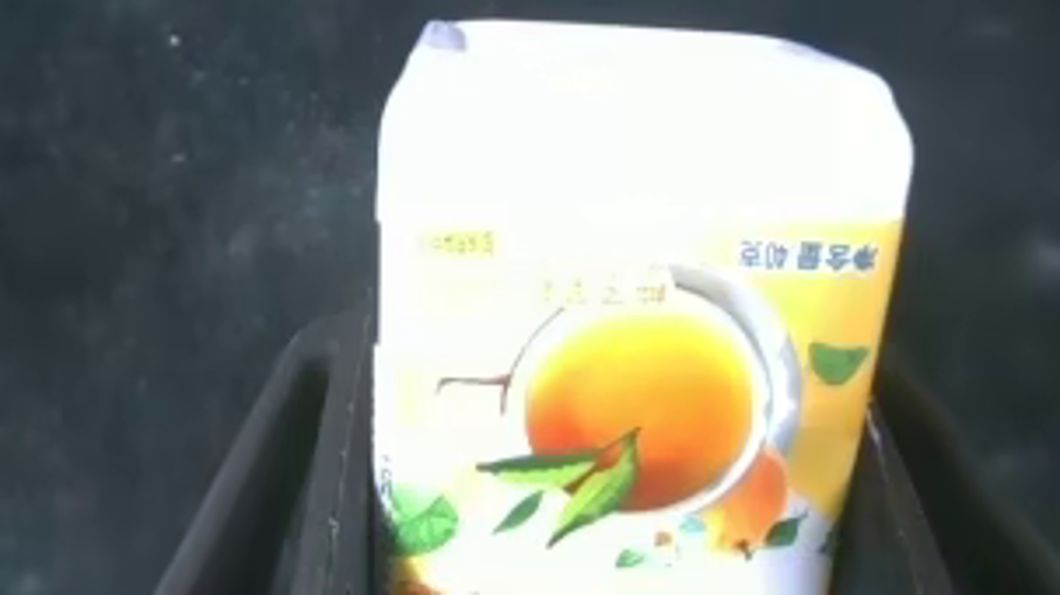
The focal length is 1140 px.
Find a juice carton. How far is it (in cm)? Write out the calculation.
Location: (641, 180)
Opposite edges: (374, 452), (849, 477)
Size in the image = √((849 − 374)² + (477 − 452)²) = 476 px
Physical size ≈ 3.9 cm
Depth = focal length × physical size / size in the image = 1140 × 3.9 / 476 = 9.3 cm
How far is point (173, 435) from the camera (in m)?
0.143
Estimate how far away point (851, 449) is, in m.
0.094
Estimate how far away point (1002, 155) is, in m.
0.128
